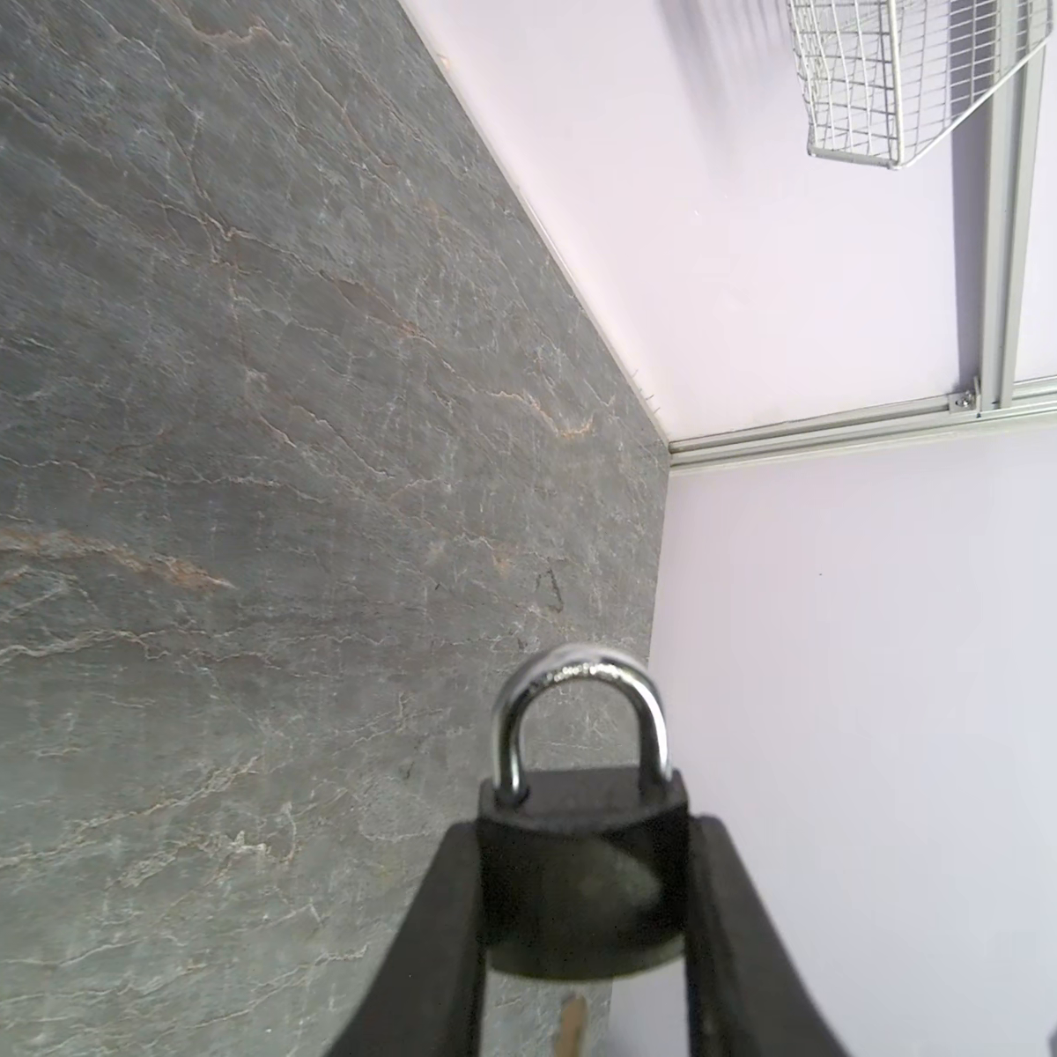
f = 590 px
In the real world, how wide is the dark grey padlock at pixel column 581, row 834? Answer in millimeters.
~31 mm
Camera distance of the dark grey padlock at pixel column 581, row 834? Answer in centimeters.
~8.5 cm
